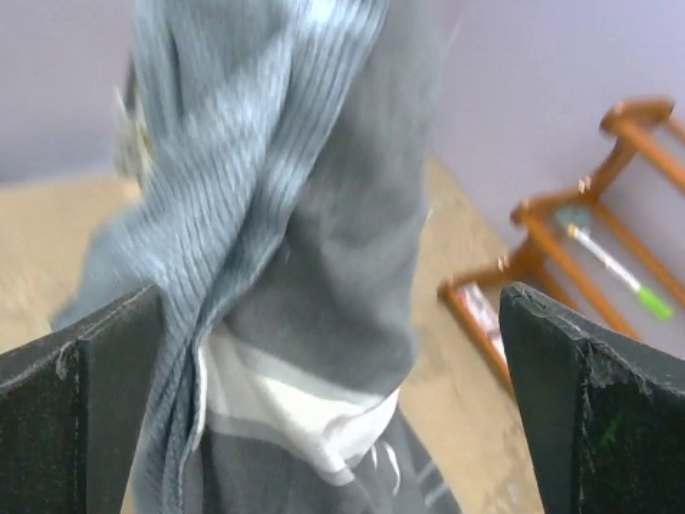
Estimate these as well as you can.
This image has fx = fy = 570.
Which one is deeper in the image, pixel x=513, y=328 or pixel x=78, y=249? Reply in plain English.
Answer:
Pixel x=78, y=249, I'd say.
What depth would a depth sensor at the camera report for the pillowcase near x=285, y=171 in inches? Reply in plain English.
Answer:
Maybe 5.8 inches.
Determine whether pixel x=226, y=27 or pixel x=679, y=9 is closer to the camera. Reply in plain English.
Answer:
Pretty sure it's pixel x=226, y=27.
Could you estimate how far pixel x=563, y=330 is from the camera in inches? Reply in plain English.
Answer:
Looks like 4.3 inches.
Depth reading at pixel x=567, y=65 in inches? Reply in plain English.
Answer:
Somewhere near 28.3 inches.
